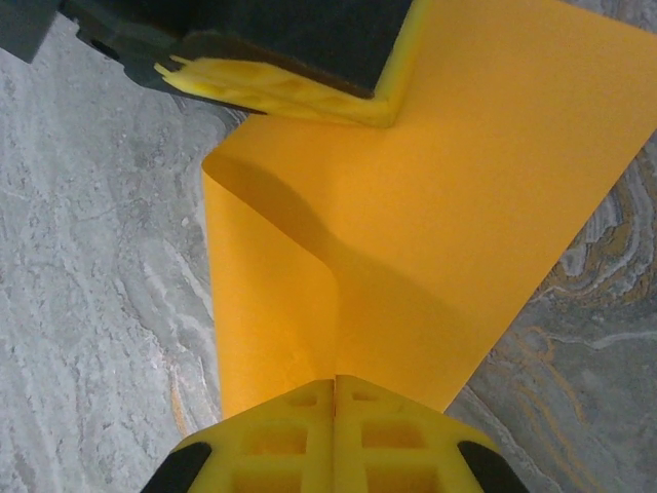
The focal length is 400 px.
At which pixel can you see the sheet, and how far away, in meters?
(462,185), 0.107 meters

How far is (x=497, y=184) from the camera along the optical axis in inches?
4.13

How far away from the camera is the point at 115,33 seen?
0.07 metres

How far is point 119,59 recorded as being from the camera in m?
0.09

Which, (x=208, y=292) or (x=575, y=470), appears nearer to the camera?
(x=575, y=470)

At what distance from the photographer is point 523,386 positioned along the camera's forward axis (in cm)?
10.3

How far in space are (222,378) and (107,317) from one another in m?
0.04

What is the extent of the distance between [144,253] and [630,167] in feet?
0.47

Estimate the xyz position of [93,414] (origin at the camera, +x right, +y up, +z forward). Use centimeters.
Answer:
(-7.5, -5.3, 12.6)

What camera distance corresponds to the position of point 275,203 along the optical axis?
11.7cm

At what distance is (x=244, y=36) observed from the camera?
0.200 ft

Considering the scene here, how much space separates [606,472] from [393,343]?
59mm

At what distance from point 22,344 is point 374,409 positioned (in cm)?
12.8

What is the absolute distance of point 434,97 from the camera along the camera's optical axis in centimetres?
11.3

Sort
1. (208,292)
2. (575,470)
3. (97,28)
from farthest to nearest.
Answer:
(208,292) → (575,470) → (97,28)

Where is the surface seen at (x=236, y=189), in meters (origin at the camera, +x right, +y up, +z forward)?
(-0.028, 0.017, 0.120)

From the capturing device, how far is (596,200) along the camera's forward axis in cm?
10.4

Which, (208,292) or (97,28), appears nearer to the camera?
(97,28)
